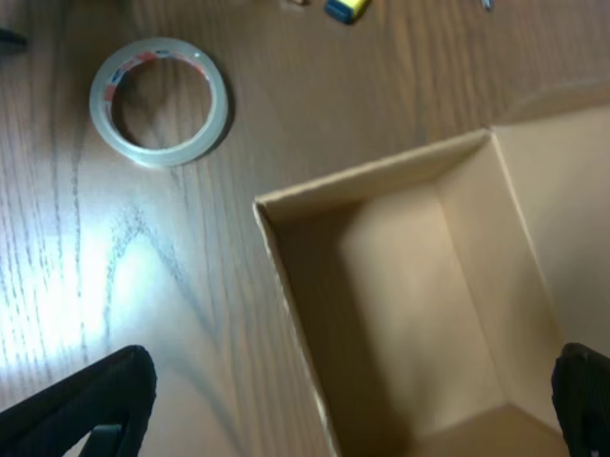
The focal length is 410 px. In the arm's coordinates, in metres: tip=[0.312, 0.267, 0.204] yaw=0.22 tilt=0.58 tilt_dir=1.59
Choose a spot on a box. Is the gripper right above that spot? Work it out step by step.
Box: at (552, 230)
Where the gripper would land: (313, 314)
Gap right in the image ≈ 0.131 m
Gap up in the image ≈ 0.054 m
Image right, in the arm's axes = (cos(yaw), sin(yaw)) = (cos(0.22), sin(0.22)) = (0.976, 0.218)
Image up, in the arm's axes = (-sin(yaw), cos(yaw)) = (-0.218, 0.976)
Move = gap right × image right + gap up × image up = 0.131 × (0.976, 0.218) + 0.054 × (-0.218, 0.976) = (0.116, 0.081) m
Target = tip + move = (0.312, 0.267) + (0.116, 0.081) = (0.428, 0.348) m
Length of the move = √(0.116² + 0.081²) = 0.141 m
Lined up (within 0.02 m)? 0.141 ≥ 0.02, so no
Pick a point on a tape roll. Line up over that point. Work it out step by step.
Tape roll: at (156, 48)
Where the gripper would land: (313, 314)
Gap right in the image ≈ -0.123 m
Gap up in the image ≈ 0.199 m
Image right, in the arm's axes = (cos(yaw), sin(yaw)) = (cos(0.22), sin(0.22)) = (0.976, 0.218)
Image up, in the arm's axes = (-sin(yaw), cos(yaw)) = (-0.218, 0.976)
Move = gap right × image right + gap up × image up = -0.123 × (0.976, 0.218) + 0.199 × (-0.218, 0.976) = (-0.163, 0.167) m
Target = tip + move = (0.312, 0.267) + (-0.163, 0.167) = (0.149, 0.434) m
Length of the move = √((-0.163)² + 0.167²) = 0.233 m
Lined up before the move (within 0.02 m)? 0.233 ≥ 0.02, so no
